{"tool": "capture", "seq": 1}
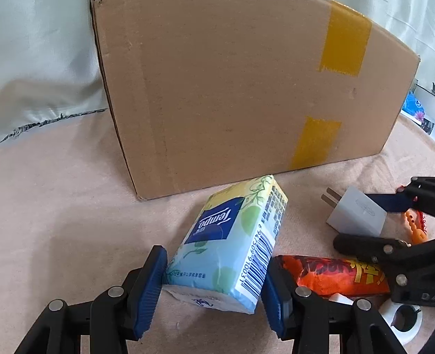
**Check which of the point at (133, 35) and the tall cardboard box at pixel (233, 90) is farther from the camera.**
The tall cardboard box at pixel (233, 90) is the farther one.

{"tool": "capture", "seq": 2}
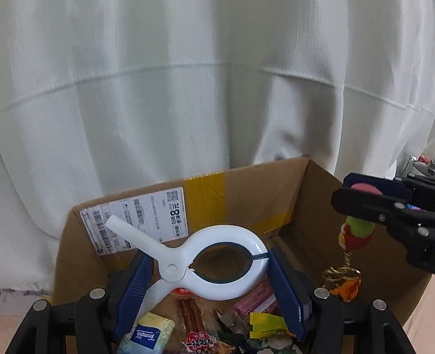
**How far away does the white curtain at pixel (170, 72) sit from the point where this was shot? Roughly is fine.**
The white curtain at pixel (170, 72) sits about 19 centimetres away.

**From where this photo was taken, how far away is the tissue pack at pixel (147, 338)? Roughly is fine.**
Estimated at 17 centimetres.

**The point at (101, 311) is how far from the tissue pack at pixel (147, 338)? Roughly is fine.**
Roughly 17 centimetres.

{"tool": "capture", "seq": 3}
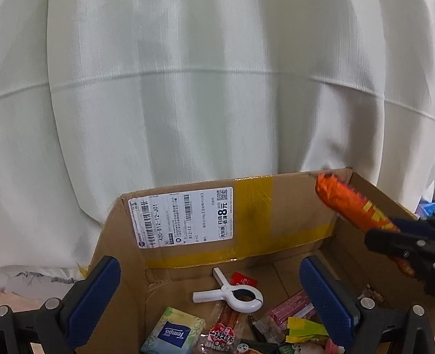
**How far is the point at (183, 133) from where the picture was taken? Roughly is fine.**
It's roughly 21 centimetres from the lens.

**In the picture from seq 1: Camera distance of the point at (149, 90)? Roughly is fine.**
About 12 centimetres.

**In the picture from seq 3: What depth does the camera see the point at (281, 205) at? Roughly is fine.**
Estimated at 25 centimetres.

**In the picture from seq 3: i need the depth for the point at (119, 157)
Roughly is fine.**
Maybe 20 centimetres.

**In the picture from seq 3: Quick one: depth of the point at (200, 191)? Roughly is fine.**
The point at (200, 191) sits about 22 centimetres away.

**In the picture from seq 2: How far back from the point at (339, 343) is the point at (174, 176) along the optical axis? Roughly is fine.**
22 centimetres, approximately.

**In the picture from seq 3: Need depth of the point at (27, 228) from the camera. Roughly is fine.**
Close to 19 centimetres.

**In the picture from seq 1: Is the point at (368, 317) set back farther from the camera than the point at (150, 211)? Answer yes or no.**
No.

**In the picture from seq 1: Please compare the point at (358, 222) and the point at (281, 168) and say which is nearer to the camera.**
It looks like the point at (358, 222) is nearer.

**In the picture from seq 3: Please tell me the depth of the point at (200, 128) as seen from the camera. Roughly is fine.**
It's 22 centimetres away.

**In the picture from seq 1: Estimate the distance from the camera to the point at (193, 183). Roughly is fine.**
Around 19 centimetres.

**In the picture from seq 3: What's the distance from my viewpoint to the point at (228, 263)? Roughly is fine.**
Depth: 28 centimetres.

